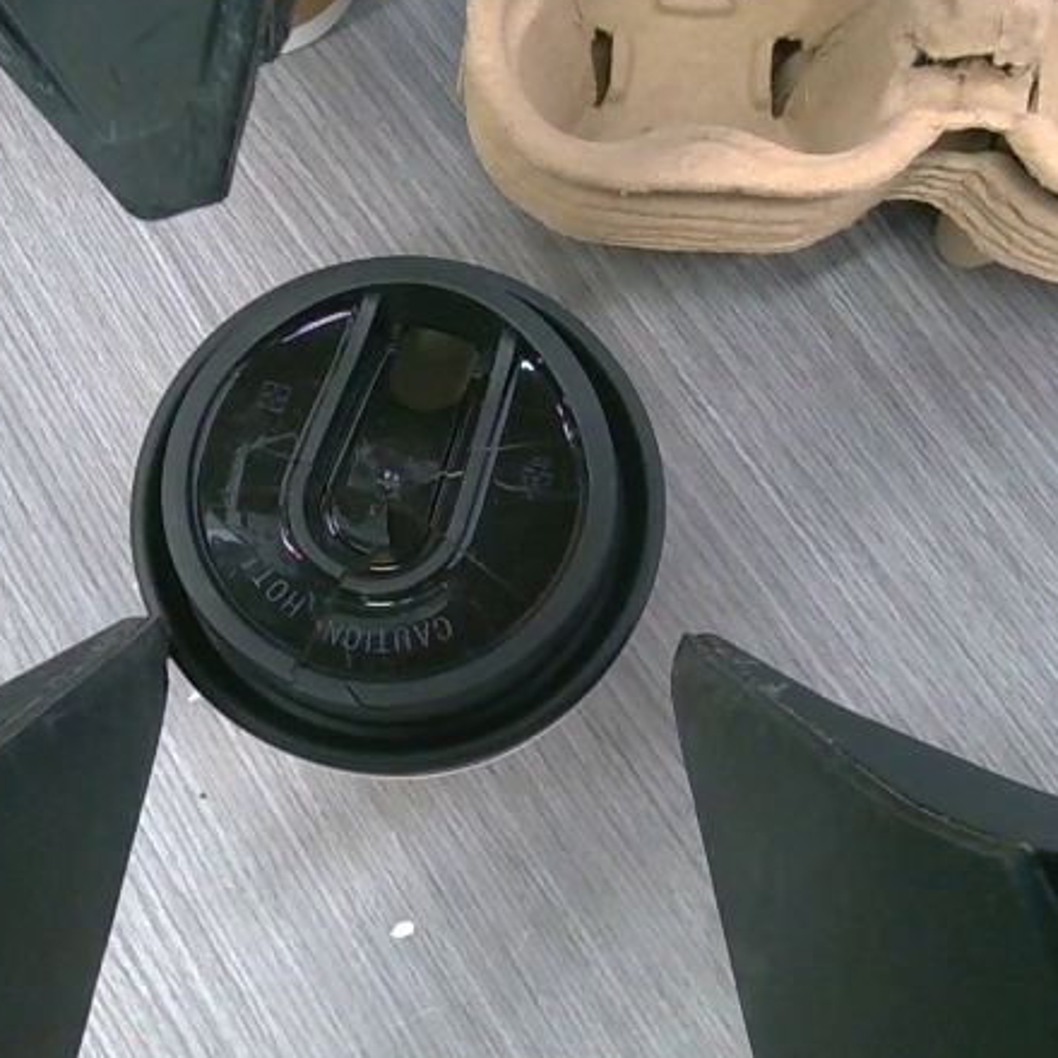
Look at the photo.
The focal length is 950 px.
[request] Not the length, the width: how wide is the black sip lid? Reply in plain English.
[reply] Maybe 3.3 in.
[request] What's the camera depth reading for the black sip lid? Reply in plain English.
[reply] Somewhere near 5.8 in.
